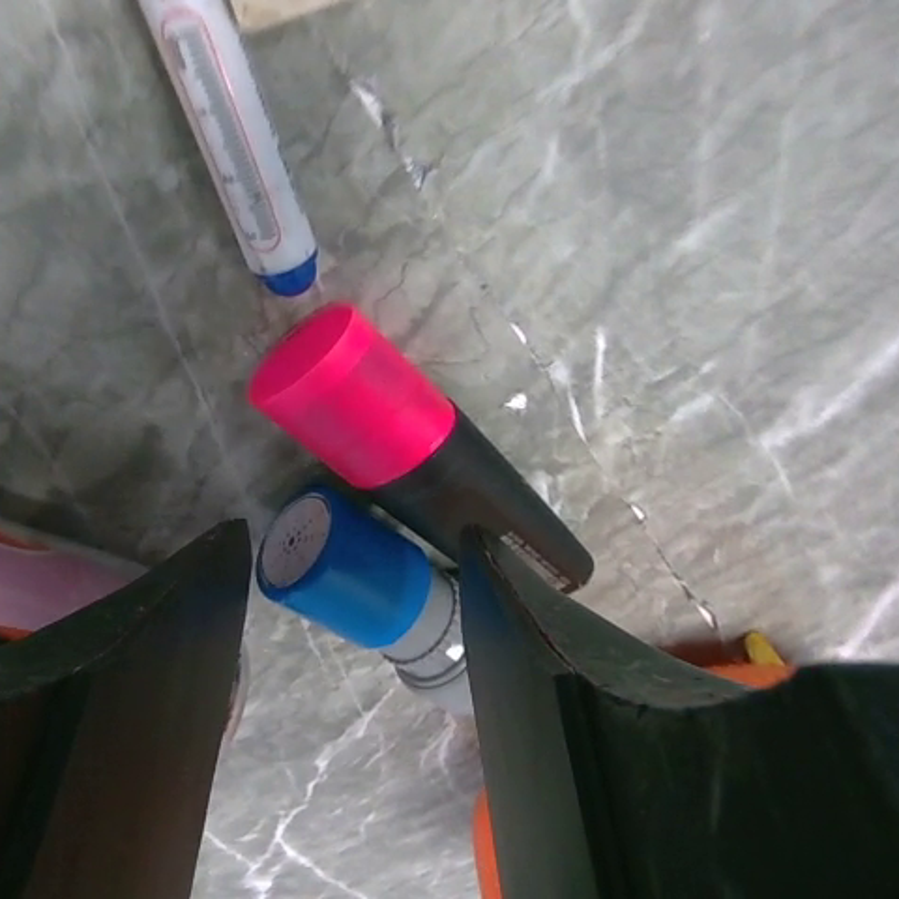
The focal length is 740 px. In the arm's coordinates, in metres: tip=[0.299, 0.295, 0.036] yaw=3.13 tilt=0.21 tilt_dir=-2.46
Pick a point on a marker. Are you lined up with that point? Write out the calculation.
Marker: pixel (197, 38)
Where the gripper would land: (347, 525)
Offset right in the picture ≈ -0.016 m
Offset up in the picture ≈ 0.090 m
Picture right, in the arm's axes = (cos(yaw), sin(yaw)) = (cos(3.13), sin(3.13)) = (-1.000, 0.012)
Picture up, in the arm's axes = (-sin(yaw), cos(yaw)) = (-0.012, -1.000)
Move = offset right × picture right + offset up × picture up = -0.016 × (-1.000, 0.012) + 0.090 × (-0.012, -1.000) = (0.015, -0.090) m
Goal = tip + move = (0.299, 0.295) + (0.015, -0.090) = (0.314, 0.205) m
Distance to move = √(0.015² + (-0.090)²) = 0.091 m
Lined up (within 0.02 m)? 0.091 ≥ 0.02, so no
